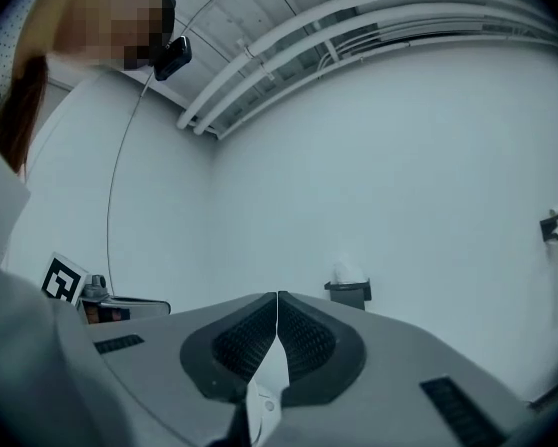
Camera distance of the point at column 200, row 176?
131.9cm
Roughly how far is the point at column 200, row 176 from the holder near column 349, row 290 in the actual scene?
147.8cm
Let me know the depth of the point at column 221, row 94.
123.9cm
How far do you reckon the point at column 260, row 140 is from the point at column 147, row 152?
93.2cm
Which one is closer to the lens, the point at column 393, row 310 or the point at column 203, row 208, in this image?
the point at column 393, row 310
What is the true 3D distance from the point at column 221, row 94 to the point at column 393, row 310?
217.8cm
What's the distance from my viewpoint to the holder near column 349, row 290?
52.6cm
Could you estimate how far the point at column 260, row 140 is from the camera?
113.4cm
